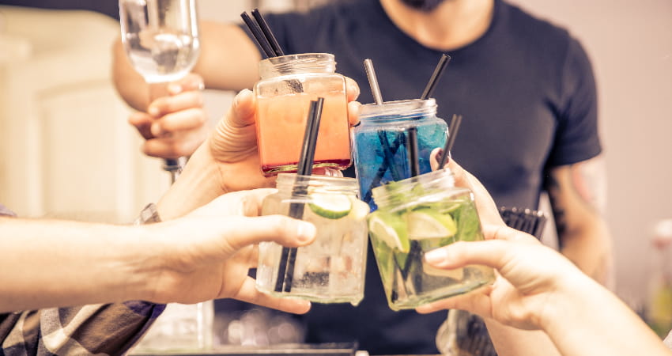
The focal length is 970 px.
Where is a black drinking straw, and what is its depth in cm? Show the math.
Position in the image: (299, 206)
Opposite edges: (281, 290), (319, 97)
Apparent span = √((319 − 281)² + (290 − 97)²) = 197 px
Real span ≈ 14.6 cm
Distance = focal length × real span ÷ apparent span = 970 × 14.6 ÷ 197 = 71.9 cm
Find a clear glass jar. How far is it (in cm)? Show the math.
Position in the image: (420, 234)
Opposite edges: (423, 174), (423, 304)
Apparent span = 304 − 174 = 130 px
Real span ≈ 9.3 cm
Distance = focal length × real span ÷ apparent span = 970 × 9.3 ÷ 130 = 69.4 cm
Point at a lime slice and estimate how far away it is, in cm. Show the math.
Position in the image: (429, 225)
Opposite edges: (408, 223), (456, 227)
Apparent span = √((456 − 408)² + (227 − 223)²) = 48 px
Real span ≈ 3.4 cm
Distance = focal length × real span ÷ apparent span = 970 × 3.4 ÷ 48 = 68.7 cm
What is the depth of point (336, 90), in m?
0.792
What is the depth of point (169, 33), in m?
0.826
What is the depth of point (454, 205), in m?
0.692
